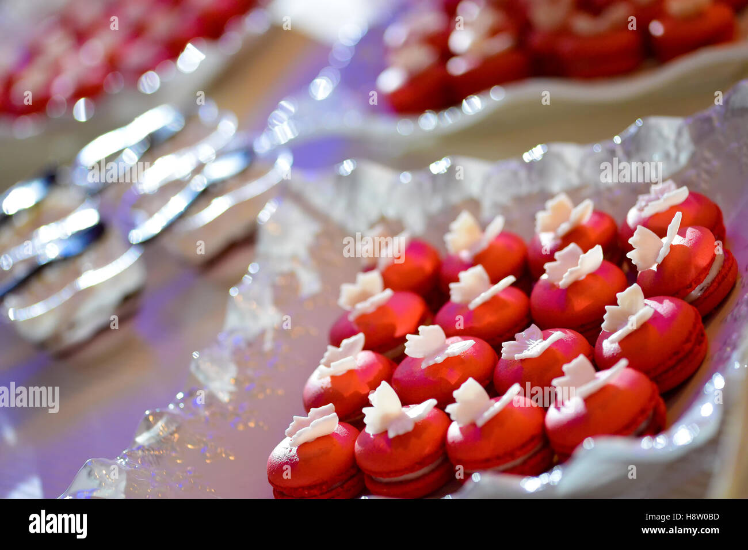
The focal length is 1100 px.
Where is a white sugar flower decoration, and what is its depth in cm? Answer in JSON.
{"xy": [477, 403], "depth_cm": 42.0}
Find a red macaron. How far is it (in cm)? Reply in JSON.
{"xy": [602, 405], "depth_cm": 40.0}
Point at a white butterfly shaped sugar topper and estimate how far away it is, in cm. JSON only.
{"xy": [583, 378], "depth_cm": 41.0}
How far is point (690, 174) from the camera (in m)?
0.50
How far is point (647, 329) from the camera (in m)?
0.42
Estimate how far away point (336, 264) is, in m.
0.58
